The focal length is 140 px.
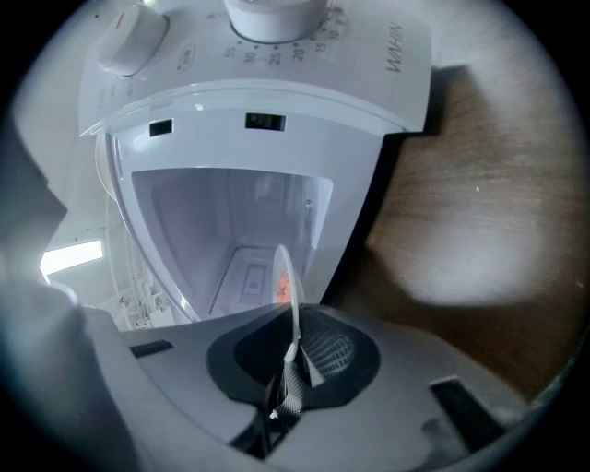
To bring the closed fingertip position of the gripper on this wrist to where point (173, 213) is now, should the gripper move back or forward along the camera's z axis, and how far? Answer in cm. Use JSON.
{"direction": "forward", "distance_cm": 3.4}

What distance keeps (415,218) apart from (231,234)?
41.5 centimetres

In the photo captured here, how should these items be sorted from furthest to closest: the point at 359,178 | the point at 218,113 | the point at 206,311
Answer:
the point at 206,311, the point at 359,178, the point at 218,113

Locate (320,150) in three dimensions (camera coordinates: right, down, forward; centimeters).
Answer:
(1.5, -5.3, 8.1)

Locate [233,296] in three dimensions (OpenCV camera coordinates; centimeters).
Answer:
(-14.8, 15.1, 29.7)

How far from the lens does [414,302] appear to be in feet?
0.21

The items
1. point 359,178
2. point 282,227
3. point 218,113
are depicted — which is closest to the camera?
point 218,113

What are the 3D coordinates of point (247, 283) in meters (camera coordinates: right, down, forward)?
(-0.130, 0.136, 0.348)

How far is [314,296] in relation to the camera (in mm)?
168

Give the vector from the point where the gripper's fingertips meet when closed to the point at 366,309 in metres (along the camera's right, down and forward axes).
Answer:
(0.071, 0.017, 0.004)

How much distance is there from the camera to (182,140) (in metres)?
0.07

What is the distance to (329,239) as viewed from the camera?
0.395 ft

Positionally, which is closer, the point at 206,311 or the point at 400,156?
the point at 400,156

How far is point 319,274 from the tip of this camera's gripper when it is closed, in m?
0.05

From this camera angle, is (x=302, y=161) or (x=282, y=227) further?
(x=282, y=227)

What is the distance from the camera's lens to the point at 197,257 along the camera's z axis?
0.697ft

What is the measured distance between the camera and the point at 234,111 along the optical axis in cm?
6.4

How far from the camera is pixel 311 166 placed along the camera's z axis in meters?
0.09

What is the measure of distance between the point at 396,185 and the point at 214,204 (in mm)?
324

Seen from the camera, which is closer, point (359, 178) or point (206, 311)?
point (359, 178)

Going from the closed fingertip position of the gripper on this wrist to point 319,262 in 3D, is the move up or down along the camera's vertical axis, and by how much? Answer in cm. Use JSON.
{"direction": "up", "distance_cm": 2.4}

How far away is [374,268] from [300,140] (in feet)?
0.38

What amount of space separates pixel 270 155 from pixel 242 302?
321mm

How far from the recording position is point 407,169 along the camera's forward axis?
7.8cm

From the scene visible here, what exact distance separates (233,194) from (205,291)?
0.24 m

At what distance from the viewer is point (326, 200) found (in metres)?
0.10

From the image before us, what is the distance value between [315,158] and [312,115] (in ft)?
0.09
